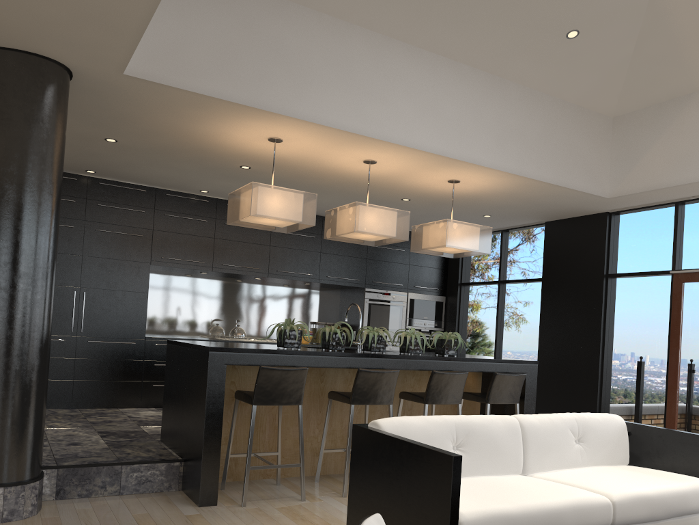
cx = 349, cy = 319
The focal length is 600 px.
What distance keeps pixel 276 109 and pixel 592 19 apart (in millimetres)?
2617

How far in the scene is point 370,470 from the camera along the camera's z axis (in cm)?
297

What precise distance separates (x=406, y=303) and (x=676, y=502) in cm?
567

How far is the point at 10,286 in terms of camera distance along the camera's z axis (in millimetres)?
3493

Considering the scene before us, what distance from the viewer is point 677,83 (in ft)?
17.5

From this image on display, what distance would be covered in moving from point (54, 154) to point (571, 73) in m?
4.30

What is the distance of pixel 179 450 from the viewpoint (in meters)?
4.51

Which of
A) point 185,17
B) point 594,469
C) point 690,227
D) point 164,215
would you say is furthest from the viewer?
point 164,215

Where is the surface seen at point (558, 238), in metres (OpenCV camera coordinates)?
(2.51, -0.98, 7.25)

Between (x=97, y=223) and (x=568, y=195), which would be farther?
(x=97, y=223)

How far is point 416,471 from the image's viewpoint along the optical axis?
264cm

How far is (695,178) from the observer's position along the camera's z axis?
533 cm

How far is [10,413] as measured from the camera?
3.50 metres

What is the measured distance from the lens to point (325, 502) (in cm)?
430

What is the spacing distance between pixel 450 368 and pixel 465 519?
2.65m

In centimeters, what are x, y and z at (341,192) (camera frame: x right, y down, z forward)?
(-9, -139, 655)

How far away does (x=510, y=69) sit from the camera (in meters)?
5.23

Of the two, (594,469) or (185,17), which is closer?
(594,469)

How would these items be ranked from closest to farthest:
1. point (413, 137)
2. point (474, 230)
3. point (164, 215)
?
point (413, 137)
point (474, 230)
point (164, 215)

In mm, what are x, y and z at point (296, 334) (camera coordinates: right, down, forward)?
(-397, 107, 4524)

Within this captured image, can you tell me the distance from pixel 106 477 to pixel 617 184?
5.30m

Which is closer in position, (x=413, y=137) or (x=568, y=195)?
(x=413, y=137)

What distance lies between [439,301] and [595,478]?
5733 mm
